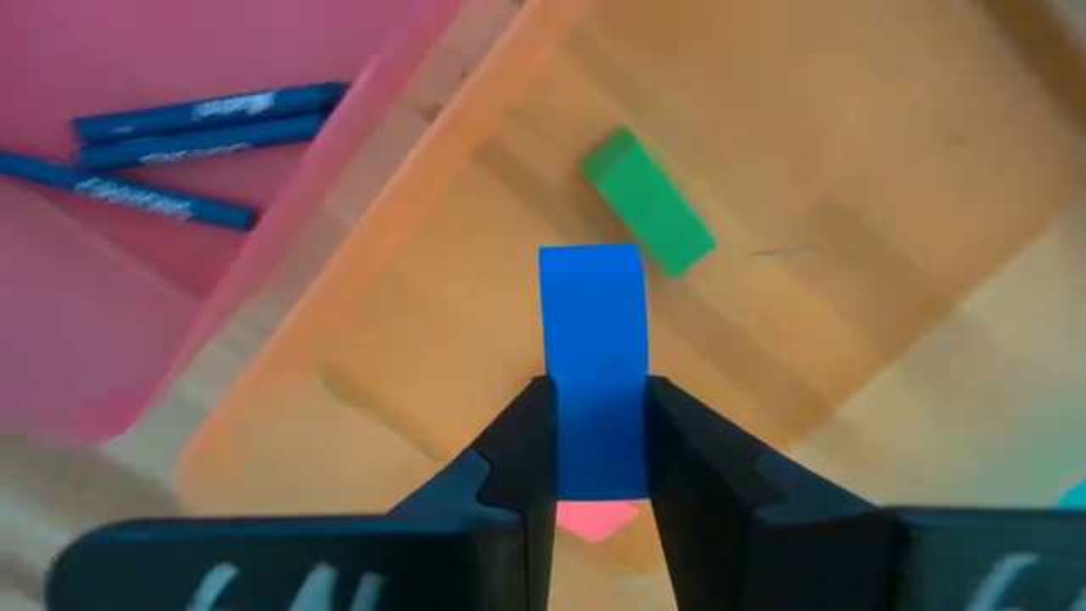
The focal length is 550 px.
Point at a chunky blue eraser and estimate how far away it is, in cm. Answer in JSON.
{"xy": [589, 274], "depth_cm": 10.0}
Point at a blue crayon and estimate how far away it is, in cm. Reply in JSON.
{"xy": [255, 107], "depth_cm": 16.3}
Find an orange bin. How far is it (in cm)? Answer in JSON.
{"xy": [854, 126], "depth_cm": 17.8}
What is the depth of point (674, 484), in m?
0.084
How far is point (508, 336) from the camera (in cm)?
19.9
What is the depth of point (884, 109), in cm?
17.6
